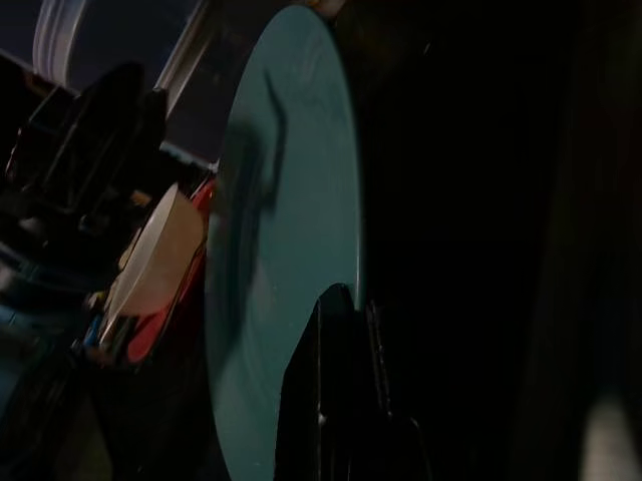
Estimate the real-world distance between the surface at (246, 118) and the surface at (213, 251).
9.8 cm
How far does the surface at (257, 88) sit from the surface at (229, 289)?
11.1 cm
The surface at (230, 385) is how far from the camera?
20.5 cm
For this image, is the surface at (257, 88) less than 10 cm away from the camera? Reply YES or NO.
NO
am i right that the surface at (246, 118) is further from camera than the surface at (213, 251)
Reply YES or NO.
NO
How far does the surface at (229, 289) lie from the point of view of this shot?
23.6 cm
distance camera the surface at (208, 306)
25.9 cm
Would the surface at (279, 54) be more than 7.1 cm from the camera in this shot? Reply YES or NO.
YES
